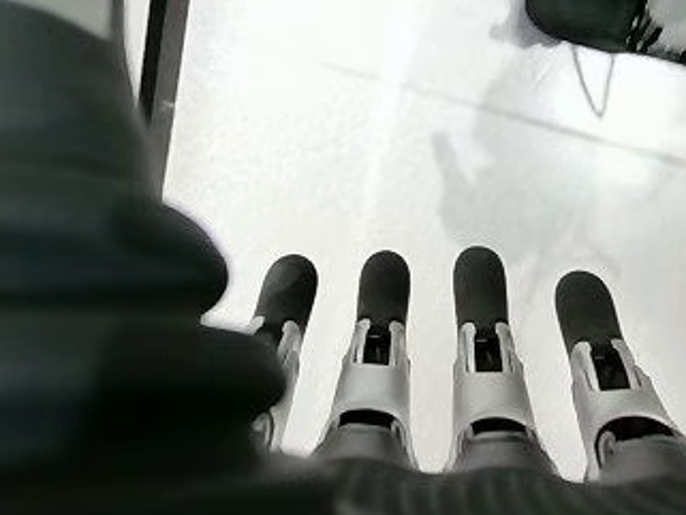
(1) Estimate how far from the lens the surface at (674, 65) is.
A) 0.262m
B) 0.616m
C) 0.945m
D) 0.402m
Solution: B
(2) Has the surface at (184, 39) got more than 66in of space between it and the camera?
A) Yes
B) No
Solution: B
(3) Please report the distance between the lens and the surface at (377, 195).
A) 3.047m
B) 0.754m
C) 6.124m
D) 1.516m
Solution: B
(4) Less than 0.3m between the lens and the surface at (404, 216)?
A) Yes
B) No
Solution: B
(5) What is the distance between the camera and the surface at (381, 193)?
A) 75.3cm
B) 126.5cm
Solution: A
